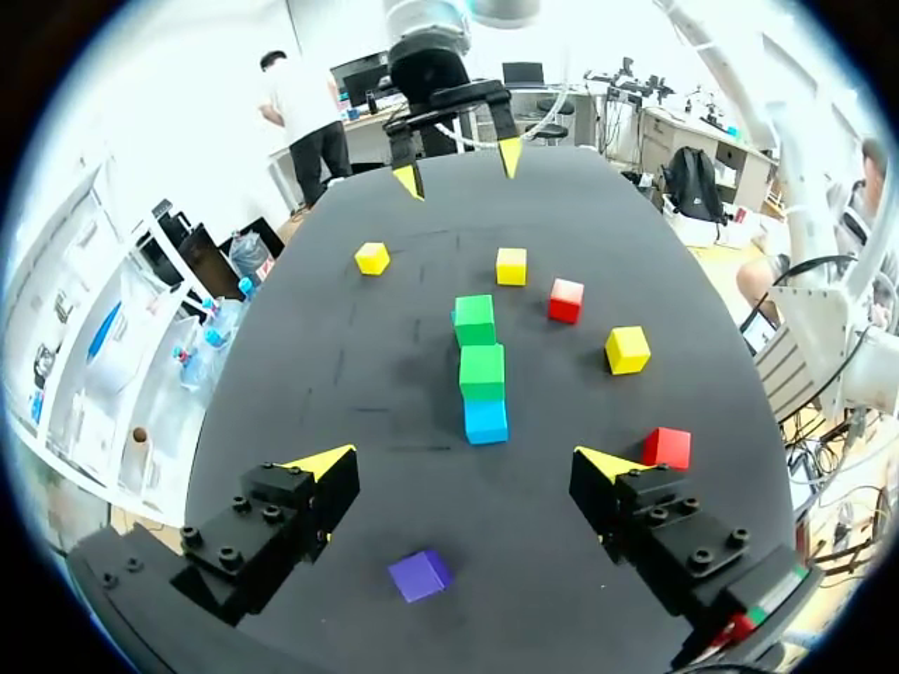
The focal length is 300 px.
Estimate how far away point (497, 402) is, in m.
0.213
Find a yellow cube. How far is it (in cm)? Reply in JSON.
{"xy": [625, 347], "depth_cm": 22.1}
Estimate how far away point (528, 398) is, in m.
0.243
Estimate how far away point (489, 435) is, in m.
0.211
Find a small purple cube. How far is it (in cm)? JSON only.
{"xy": [419, 575], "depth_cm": 14.7}
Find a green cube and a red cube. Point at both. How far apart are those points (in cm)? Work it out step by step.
Green cube: pixel (482, 368), depth ≈ 19.8 cm
Red cube: pixel (566, 295), depth ≈ 26.2 cm
Offset across the image ≈ 10.4 cm
Depth offset = 26.2 − 19.8 = 6.4 cm
Distance = √(offset across the image² + depth offset²) = √(10.4² + 6.4²) = 12.2 cm
